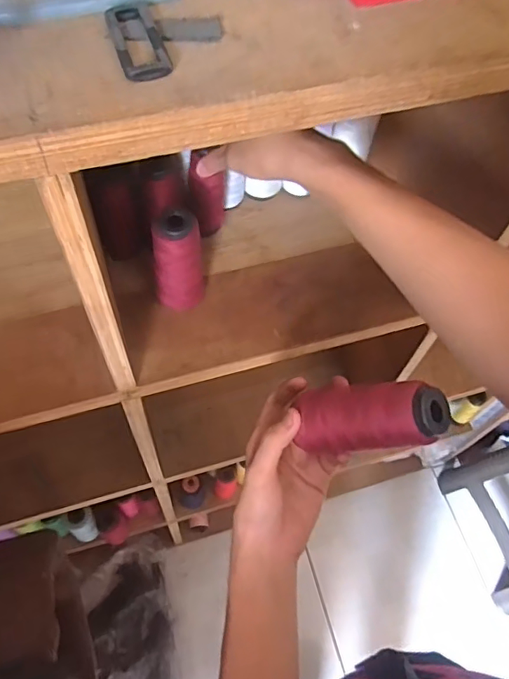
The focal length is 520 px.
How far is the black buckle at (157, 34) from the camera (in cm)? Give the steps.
Edges: (108, 33), (224, 33)
Physical span ≈ 5.9 cm
Span in the image = 224 − 108 = 116 px
Distance = focal length × physical span / span in the image = 520 × 5.9 / 116 = 26.4 cm
